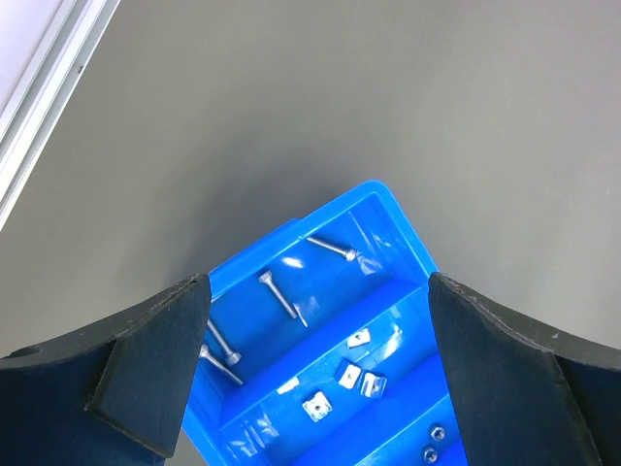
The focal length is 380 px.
**Turn this photo upside down. Is the gripper then to the left or right of the small silver nut located at (x=432, y=451)?**
Right

**Could the gripper sweep through the whole left half of the photo and hit the small silver nut located at (x=432, y=451)?**
No

